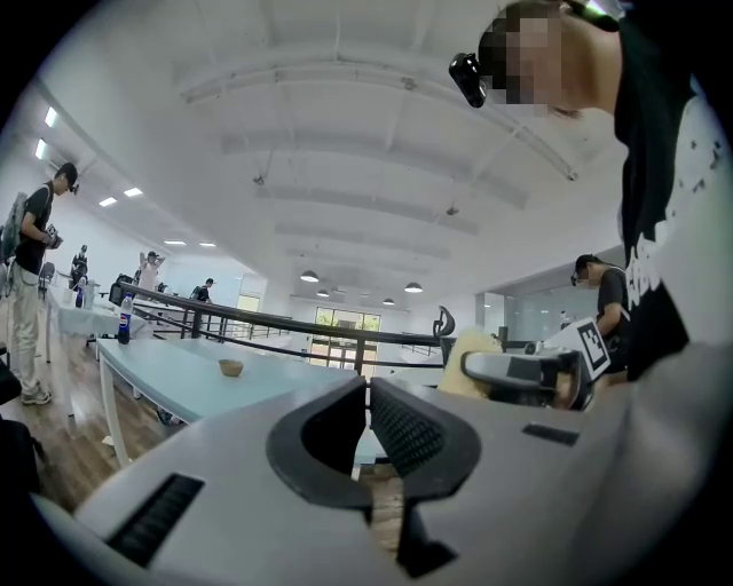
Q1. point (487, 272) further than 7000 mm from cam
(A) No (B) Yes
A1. A

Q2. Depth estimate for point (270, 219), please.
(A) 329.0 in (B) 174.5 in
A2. B

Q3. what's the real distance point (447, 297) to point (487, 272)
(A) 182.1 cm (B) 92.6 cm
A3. A

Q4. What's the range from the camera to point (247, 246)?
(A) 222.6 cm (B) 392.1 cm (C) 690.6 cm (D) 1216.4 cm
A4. B

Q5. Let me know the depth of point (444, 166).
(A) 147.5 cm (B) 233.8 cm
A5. B

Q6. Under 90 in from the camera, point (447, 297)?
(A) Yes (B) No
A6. B

